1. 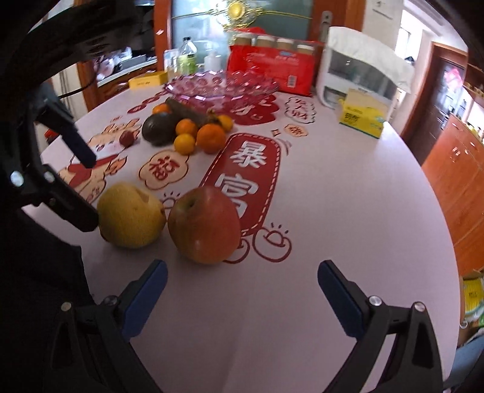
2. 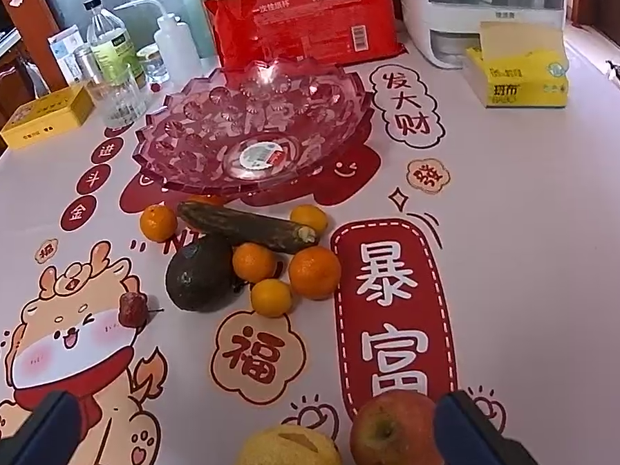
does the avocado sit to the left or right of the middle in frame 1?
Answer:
Left.
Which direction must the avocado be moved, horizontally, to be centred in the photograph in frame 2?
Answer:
Right.
